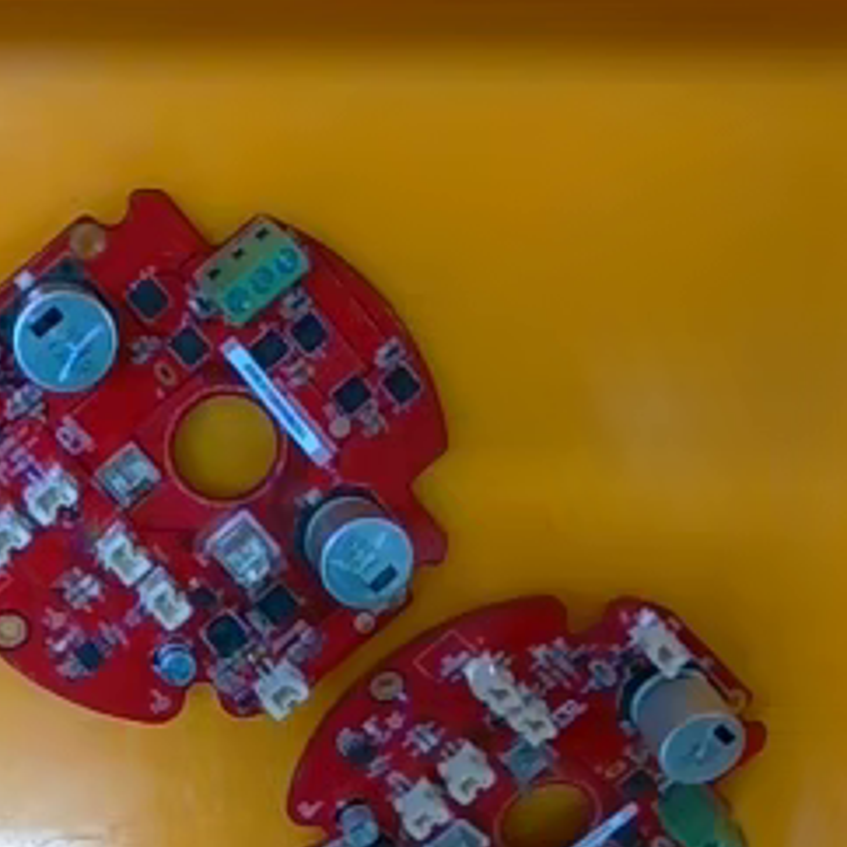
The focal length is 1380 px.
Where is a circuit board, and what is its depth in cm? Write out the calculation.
Pixel: (64, 512)
Edge pixels: (7, 280), (352, 647)
Apparent span = sqrt((352 - 7)**2 + (647 - 280)**2) = 504 px
Physical span ~ 9.0 cm
Distance from the camera = focal length * physical span / apparent span = 1380 * 9.0 / 504 = 24.6 cm
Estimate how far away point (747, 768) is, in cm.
27.7
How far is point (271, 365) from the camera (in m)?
0.238
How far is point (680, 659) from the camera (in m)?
0.247
